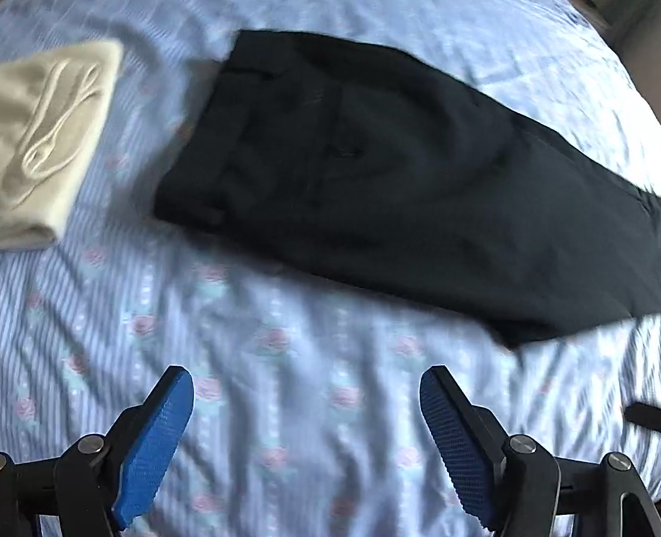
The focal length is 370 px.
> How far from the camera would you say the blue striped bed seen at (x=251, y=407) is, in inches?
Looks like 8.5 in.
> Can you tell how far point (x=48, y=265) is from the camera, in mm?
Roughly 206 mm.
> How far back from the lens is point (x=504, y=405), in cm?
25.5 cm from the camera.
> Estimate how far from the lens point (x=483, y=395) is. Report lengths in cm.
Roughly 25.6 cm.
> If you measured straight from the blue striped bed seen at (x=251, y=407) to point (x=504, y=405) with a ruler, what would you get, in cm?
Roughly 19.4 cm.
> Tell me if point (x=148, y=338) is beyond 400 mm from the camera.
no
